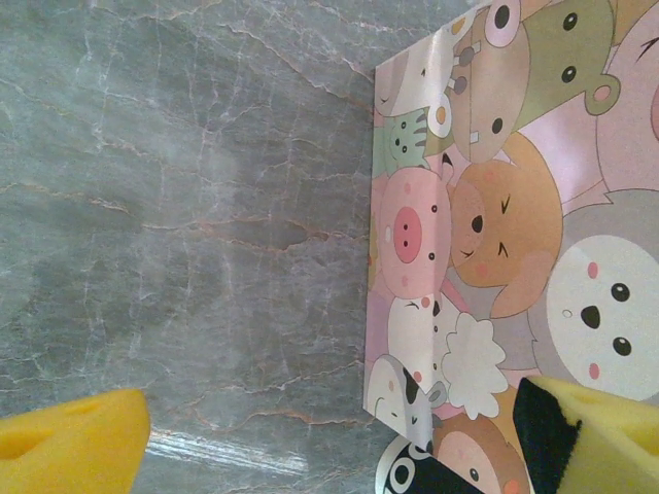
Input: Is the surface at (100, 221) or is the surface at (568, 251) the farther one from the camera?
Output: surface at (100, 221)
Input: depth from camera for the surface at (607, 76)
(in cm)
Output: 12.2
Input: Given 30 cm, is the surface at (311, 47) nearer the camera than that?
Output: yes
Input: Which is the more faraway one, the surface at (520, 347) or the surface at (150, 480)?
Output: surface at (150, 480)
Input: From this vantage point, how far off is the surface at (331, 109)? (in cm)
Output: 22.8
Input: Taking depth into account, what's the distance between the surface at (520, 347) and the surface at (568, 251)? (in cm)
Output: 4.1
